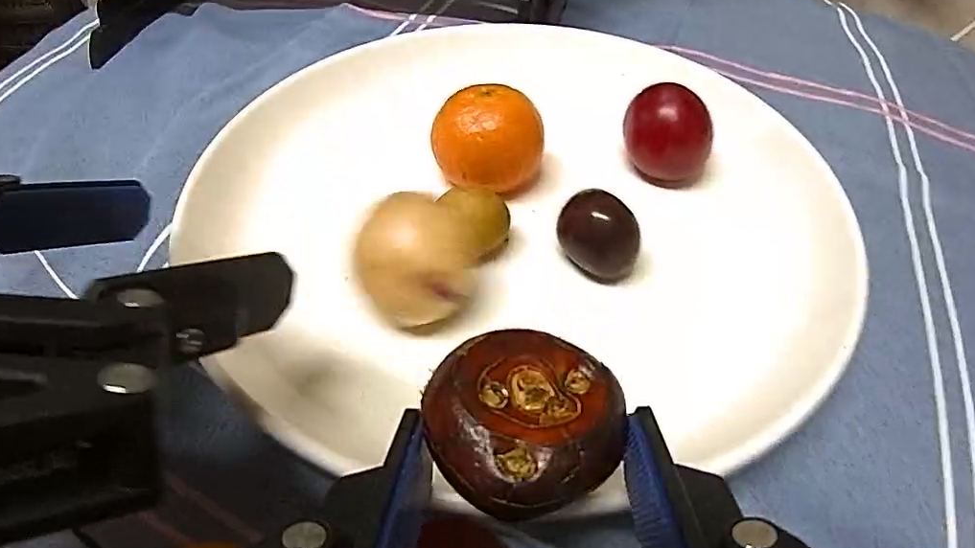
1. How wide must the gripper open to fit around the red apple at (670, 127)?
3.7 cm
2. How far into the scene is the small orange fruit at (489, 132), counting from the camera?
21.4 cm
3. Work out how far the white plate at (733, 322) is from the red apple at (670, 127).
8.4 cm
